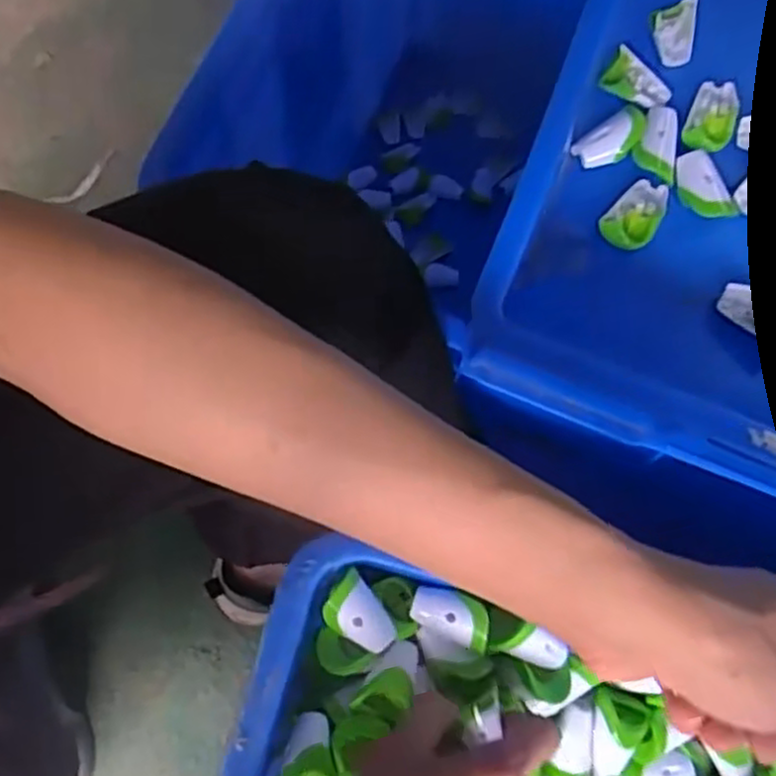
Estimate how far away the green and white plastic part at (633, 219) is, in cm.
44.0
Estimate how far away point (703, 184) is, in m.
0.440
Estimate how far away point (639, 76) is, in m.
0.463
